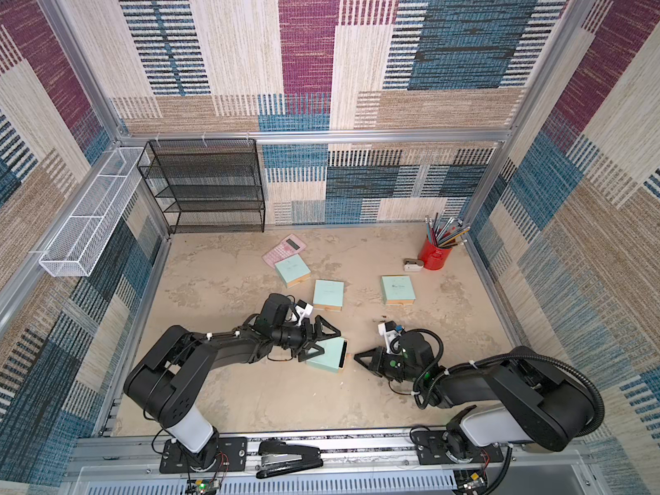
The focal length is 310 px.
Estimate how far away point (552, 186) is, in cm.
82.8
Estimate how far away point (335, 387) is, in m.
0.849
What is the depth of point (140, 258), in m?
1.092
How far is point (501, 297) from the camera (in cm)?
106.0
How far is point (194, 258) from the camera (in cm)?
114.2
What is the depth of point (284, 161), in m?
1.052
